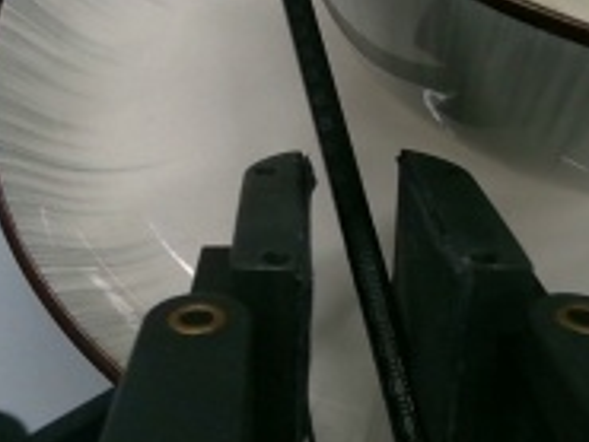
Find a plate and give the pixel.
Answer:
[84, 186]

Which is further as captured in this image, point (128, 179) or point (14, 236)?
point (128, 179)

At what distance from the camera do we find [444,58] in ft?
0.283

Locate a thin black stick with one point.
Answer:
(345, 205)

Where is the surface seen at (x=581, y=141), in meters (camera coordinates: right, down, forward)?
(0.035, -0.010, 0.085)

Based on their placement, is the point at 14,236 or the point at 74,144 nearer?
the point at 14,236

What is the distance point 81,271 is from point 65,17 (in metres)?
0.061

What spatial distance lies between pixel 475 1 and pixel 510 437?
1.86 inches

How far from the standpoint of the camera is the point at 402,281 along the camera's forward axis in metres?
0.093

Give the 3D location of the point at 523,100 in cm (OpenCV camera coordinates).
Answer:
(2.8, -1.5, 8.3)

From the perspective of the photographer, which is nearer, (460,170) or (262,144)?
(460,170)

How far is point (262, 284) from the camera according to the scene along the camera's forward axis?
75 millimetres

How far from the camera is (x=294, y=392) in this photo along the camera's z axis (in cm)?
7.7

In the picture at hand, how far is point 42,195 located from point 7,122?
16 millimetres

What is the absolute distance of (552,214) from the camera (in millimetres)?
132

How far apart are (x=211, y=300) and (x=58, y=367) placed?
74mm

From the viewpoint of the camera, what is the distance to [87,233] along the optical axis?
0.121m

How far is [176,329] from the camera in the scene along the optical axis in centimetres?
6.9

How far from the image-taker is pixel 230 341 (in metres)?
0.067
